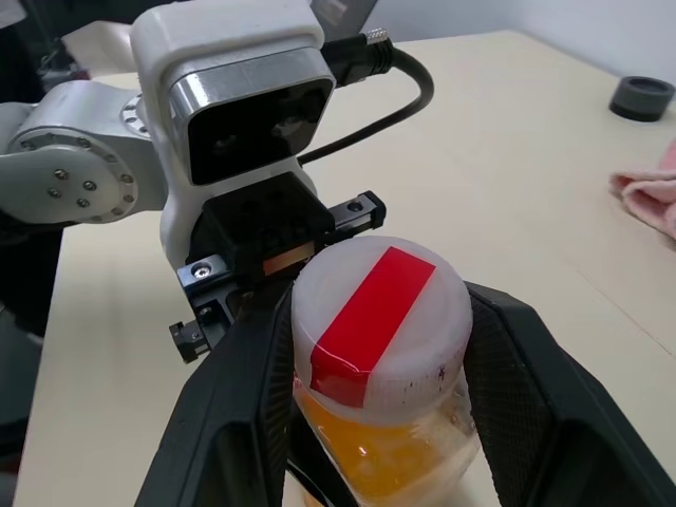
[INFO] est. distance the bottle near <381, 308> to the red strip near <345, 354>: 12 mm
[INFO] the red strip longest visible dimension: 36 mm
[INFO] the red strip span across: 12 mm
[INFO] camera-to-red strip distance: 80 mm
